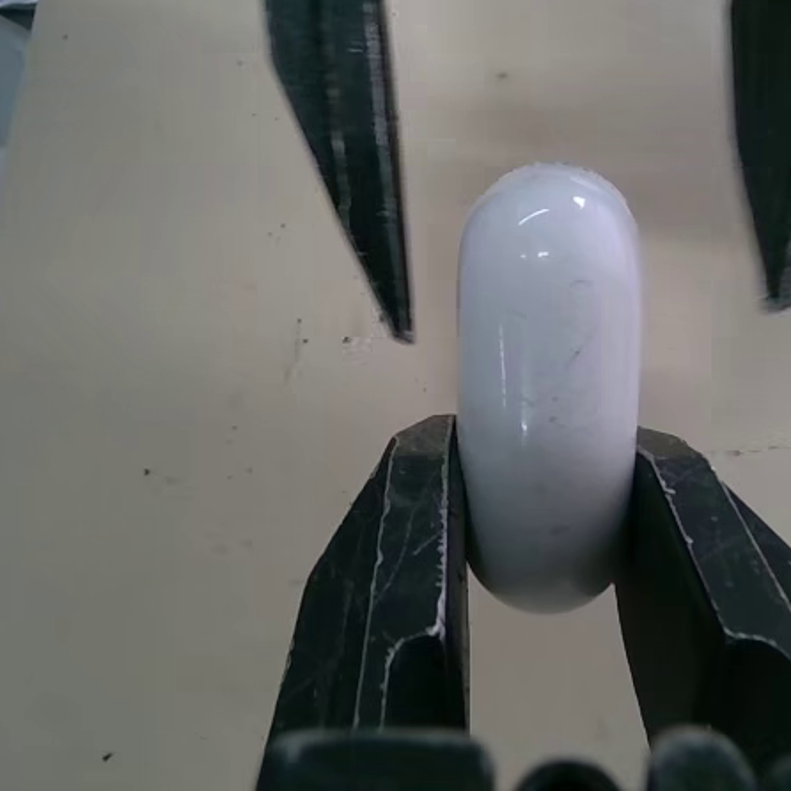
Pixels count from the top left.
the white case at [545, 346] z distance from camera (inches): 3
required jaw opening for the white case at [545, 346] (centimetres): 2
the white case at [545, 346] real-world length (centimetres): 5
